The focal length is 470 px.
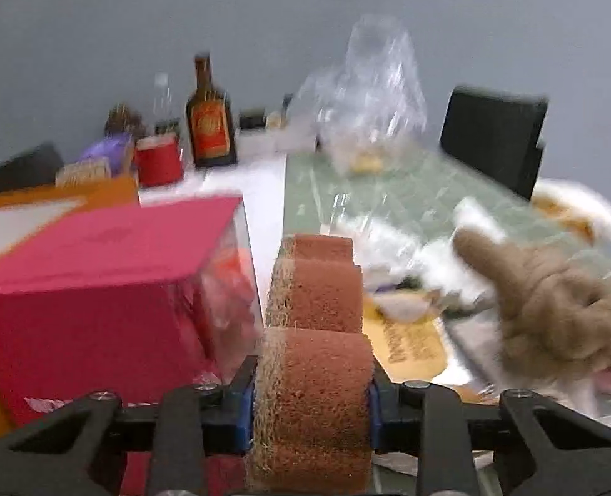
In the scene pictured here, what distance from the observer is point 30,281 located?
16.6 cm

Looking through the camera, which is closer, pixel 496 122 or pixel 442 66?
pixel 496 122

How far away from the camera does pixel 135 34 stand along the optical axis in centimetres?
101.3

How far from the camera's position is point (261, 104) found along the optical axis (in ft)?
3.611

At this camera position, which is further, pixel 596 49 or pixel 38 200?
pixel 596 49

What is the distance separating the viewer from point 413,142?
75.4 cm

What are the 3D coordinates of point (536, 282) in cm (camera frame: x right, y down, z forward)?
(10.9, 1.6, 20.2)

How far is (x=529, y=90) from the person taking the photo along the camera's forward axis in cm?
112.3

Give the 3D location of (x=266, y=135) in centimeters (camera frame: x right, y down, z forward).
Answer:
(-9.0, -25.6, 104.0)

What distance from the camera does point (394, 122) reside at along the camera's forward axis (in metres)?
0.732

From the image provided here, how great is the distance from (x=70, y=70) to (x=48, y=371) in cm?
111.2

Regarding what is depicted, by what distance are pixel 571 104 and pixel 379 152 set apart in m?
0.791

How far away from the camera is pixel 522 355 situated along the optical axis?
197 millimetres

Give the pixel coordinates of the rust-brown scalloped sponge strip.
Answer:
(313, 338)

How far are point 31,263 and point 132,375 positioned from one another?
0.238 ft

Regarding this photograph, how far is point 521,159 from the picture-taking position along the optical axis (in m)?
0.635

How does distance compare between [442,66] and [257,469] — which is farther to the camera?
[442,66]

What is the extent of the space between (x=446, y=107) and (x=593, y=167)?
532mm
